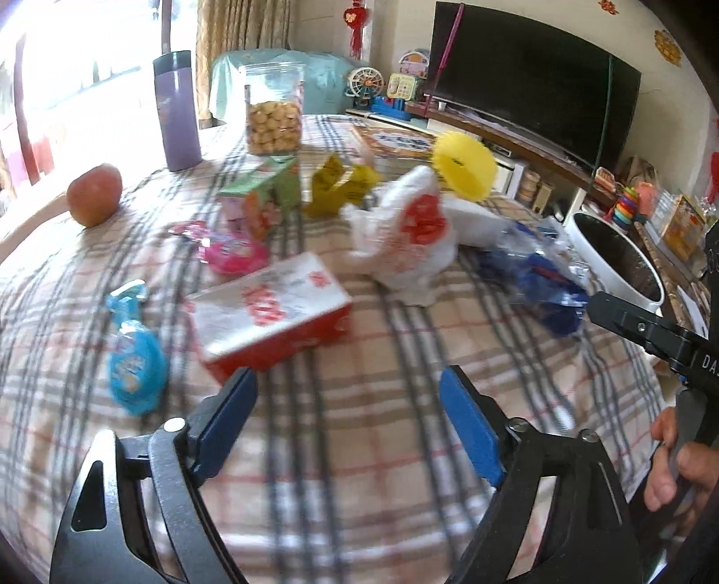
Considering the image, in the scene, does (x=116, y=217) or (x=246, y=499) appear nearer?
(x=246, y=499)

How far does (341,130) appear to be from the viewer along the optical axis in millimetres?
489

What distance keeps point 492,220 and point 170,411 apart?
26.2 centimetres

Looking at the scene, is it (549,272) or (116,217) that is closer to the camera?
(549,272)

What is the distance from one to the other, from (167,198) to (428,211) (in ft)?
0.996

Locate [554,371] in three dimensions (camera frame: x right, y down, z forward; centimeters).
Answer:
(14.8, 5.4, 15.1)

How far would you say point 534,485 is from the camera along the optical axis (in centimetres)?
4.4

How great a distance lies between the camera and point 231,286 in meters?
0.150

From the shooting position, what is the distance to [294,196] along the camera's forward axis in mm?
248

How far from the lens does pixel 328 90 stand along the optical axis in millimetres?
1453

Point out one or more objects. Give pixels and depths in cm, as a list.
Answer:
- checked tablecloth (360, 449): 12.1 cm

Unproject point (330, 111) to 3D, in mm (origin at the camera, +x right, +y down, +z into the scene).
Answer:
(-104, -1231, 1559)

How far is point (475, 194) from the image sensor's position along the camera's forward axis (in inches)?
10.95

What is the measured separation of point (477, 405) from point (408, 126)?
168.2cm

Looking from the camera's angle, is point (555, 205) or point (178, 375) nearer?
point (178, 375)

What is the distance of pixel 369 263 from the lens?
0.185m

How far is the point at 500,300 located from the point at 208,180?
14.00 inches

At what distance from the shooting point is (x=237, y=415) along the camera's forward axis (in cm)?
8.8
